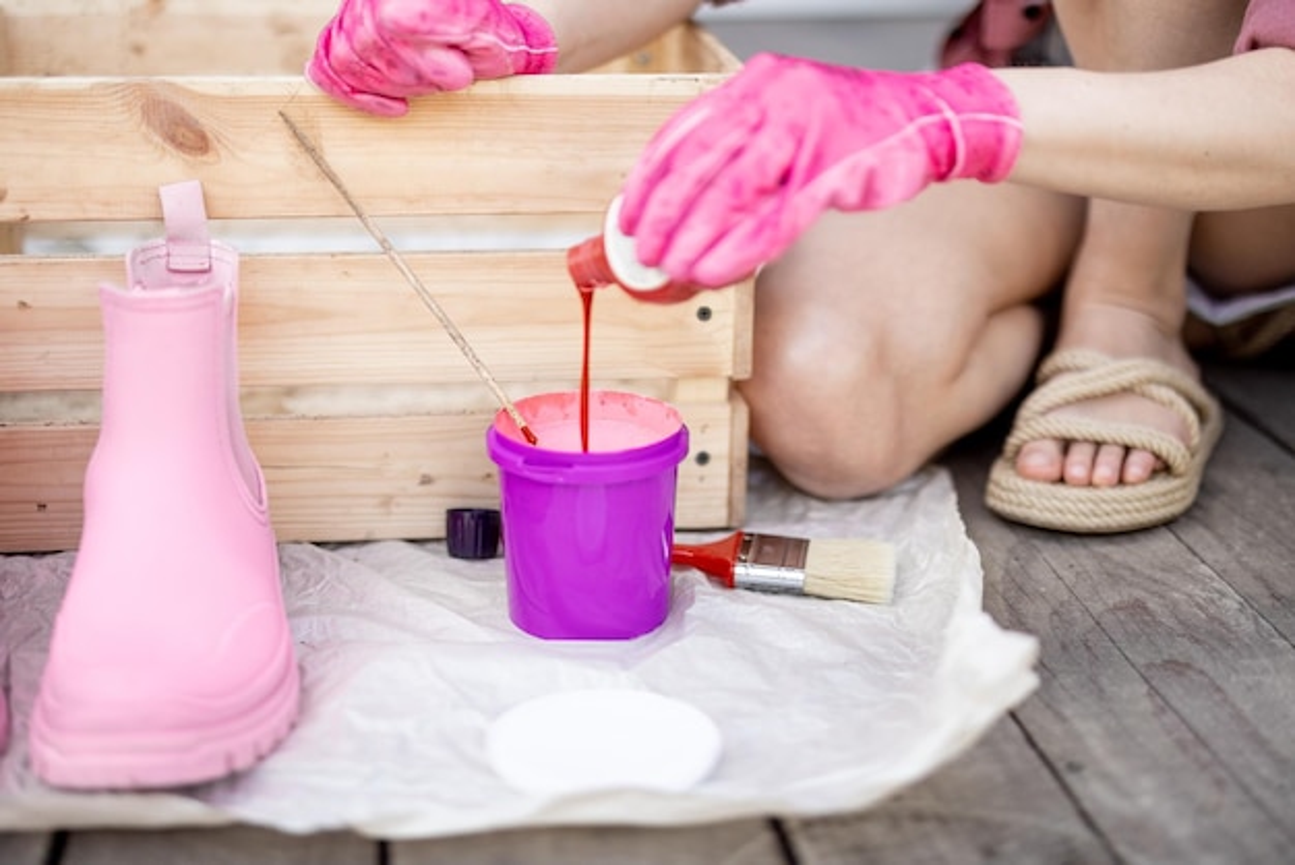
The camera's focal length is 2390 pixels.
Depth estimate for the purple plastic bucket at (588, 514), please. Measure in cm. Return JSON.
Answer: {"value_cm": 109.8}
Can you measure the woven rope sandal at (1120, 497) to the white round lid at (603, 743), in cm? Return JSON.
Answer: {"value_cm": 38.2}
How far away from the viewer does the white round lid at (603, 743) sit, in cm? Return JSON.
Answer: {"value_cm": 101.0}
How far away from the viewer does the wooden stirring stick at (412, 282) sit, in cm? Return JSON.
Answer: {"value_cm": 113.0}
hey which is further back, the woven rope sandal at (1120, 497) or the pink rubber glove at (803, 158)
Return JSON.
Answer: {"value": "woven rope sandal"}
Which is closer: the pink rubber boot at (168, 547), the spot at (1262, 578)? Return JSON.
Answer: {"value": "pink rubber boot at (168, 547)"}
